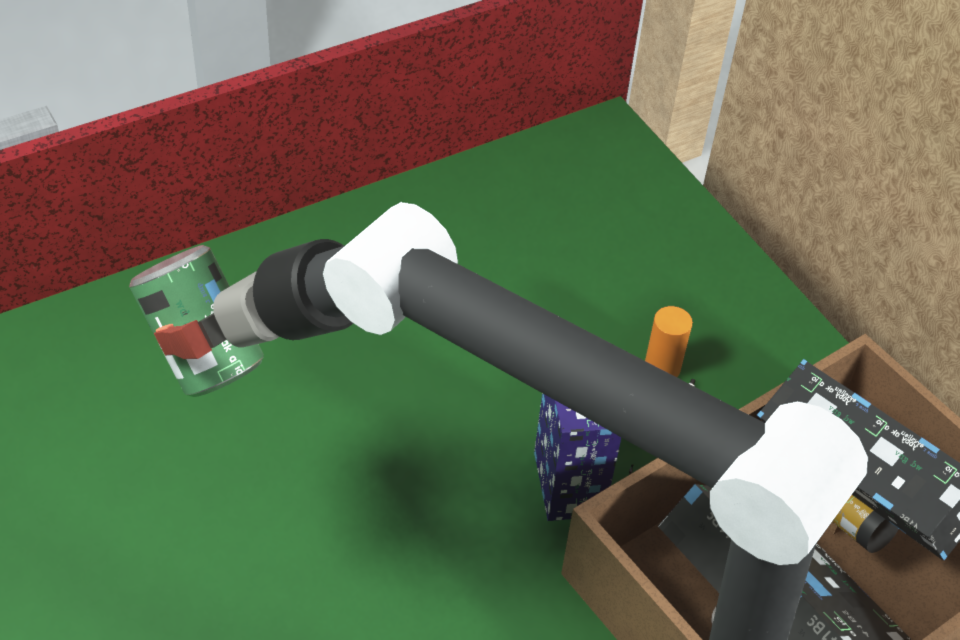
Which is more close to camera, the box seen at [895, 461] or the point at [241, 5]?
box seen at [895, 461]
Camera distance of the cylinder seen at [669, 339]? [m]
1.61
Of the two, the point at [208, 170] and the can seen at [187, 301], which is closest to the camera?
can seen at [187, 301]
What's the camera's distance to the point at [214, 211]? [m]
1.75
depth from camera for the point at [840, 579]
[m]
1.43
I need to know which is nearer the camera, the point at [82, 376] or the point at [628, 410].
point at [628, 410]
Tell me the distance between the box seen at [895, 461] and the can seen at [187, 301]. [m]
0.68
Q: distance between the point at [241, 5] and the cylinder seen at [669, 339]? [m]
1.33
